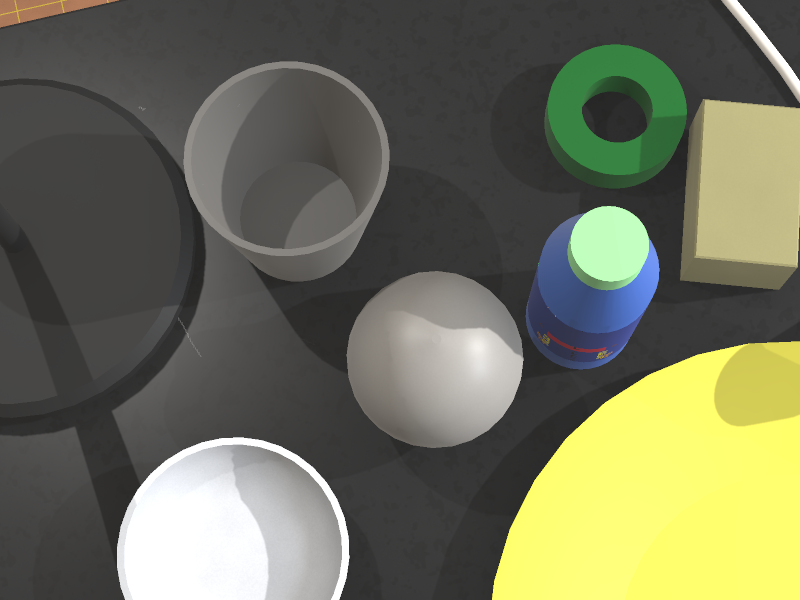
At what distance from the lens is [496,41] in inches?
31.29

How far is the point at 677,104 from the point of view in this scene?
2.515 feet

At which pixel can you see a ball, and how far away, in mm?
(434, 359), 681 mm

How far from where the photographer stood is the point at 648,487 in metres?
0.733

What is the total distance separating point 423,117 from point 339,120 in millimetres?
69

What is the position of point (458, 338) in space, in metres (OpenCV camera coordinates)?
(0.023, 0.015, 0.683)

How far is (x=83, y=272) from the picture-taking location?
74.8 cm

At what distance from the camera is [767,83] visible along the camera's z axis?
31.08 inches

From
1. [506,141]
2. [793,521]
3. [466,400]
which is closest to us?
[466,400]

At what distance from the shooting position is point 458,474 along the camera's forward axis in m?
0.743

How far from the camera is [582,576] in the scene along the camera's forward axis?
28.43 inches

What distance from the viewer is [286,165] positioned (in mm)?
775

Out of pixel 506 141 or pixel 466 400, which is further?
pixel 506 141

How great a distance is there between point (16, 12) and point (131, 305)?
0.891 metres

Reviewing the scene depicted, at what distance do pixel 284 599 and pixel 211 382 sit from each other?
3.99 inches

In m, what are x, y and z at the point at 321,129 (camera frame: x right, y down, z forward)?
(-0.034, -0.074, 0.744)

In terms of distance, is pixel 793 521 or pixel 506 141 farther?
pixel 506 141

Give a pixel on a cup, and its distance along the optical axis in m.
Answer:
[288, 166], 0.775 m

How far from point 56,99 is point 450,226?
18.7 centimetres
